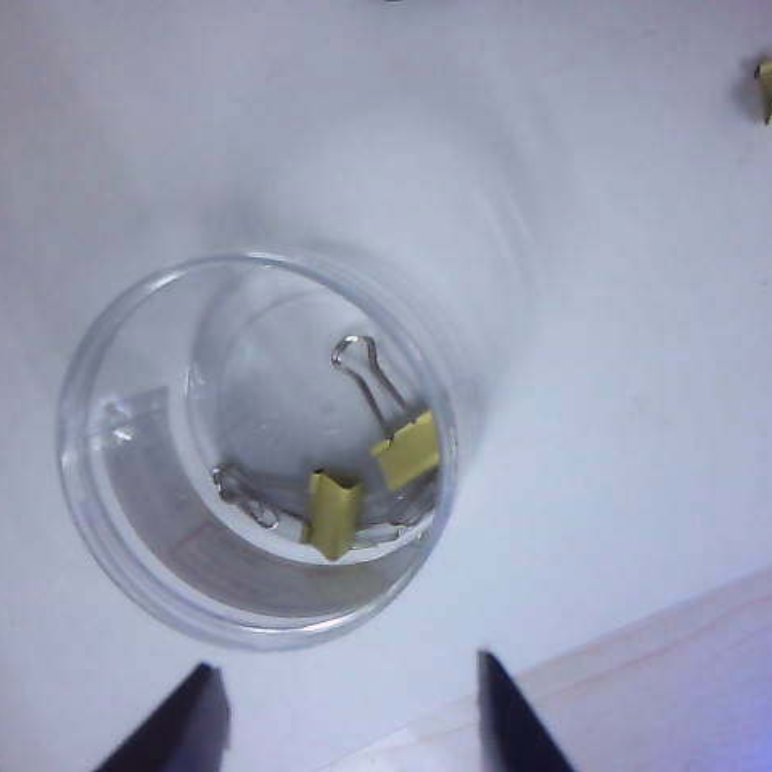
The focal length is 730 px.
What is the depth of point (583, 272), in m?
0.21
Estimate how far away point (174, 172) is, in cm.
23.1
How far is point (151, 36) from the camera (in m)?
0.22
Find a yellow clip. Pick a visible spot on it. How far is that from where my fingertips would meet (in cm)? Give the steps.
Where the fingertips would meet: pixel (349, 680), depth ≈ 9.5 cm
Yellow clip: pixel (330, 531), depth ≈ 23.2 cm
Ahead = object depth - fingertip depth = 23.2 - 9.5 = 13.7 cm
Right of the fingertips ≈ -1.9 cm
Down from the fingertips ≈ 0.8 cm
Total distance = √(ahead² + right² + down²) = √(13.7² + (-1.9)² + 0.8²) = 13.9 cm
